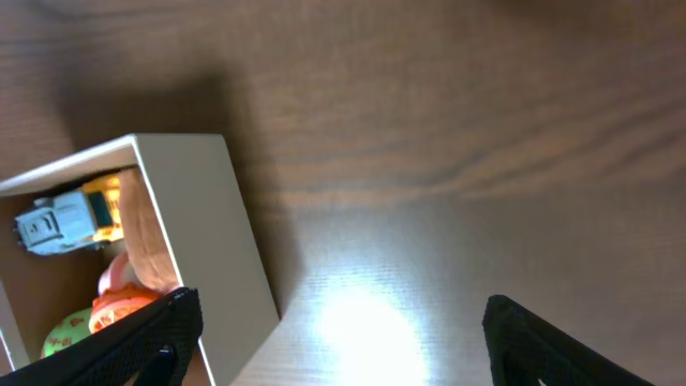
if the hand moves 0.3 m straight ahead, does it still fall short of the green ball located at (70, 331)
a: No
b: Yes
a

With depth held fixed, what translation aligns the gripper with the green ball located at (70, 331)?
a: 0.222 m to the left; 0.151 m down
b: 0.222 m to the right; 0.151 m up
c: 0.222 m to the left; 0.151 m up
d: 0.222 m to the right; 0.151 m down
a

